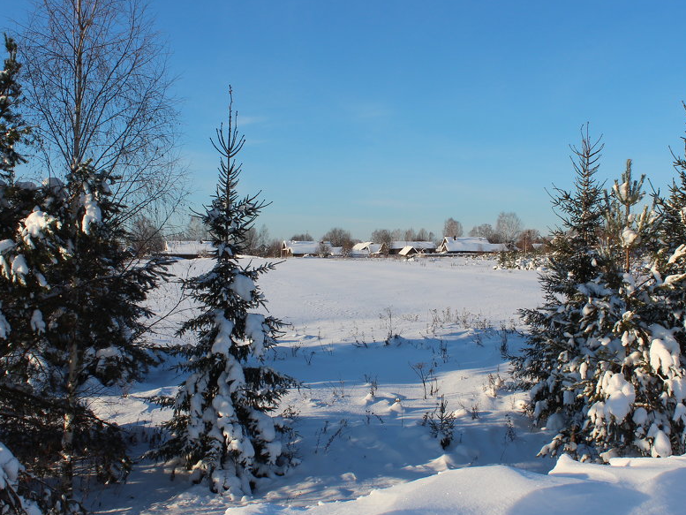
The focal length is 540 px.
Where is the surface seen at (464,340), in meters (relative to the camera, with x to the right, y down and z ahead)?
(3.07, 2.08, 13.52)

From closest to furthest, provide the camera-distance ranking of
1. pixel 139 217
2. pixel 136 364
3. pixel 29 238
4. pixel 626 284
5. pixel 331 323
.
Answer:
pixel 29 238, pixel 626 284, pixel 136 364, pixel 139 217, pixel 331 323

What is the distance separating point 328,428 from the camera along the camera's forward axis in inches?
340

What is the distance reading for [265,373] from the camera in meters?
7.32

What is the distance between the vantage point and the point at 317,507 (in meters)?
3.00

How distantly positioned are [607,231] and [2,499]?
7281 mm

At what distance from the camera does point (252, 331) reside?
6.87 m

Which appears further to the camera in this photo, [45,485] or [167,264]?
[167,264]

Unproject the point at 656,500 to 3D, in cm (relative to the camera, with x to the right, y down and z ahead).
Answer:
(157, 121, 268)

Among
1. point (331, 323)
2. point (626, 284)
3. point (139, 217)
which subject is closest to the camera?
point (626, 284)

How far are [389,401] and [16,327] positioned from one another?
5968 mm

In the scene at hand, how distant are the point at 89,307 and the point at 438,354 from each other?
8021 mm

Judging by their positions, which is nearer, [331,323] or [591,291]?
[591,291]

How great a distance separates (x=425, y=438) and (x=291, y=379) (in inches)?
91.7

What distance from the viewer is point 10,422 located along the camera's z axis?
641 centimetres

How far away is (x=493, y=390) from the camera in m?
9.78

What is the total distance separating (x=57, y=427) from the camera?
21.9 feet

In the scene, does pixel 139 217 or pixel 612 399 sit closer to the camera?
pixel 612 399

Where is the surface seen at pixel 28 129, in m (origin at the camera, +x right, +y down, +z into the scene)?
(-3.25, -1.33, 5.75)

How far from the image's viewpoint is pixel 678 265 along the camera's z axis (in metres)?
6.39

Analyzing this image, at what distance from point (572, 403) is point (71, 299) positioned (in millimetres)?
6426

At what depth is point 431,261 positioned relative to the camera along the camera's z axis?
53.1 m

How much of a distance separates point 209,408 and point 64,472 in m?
1.76
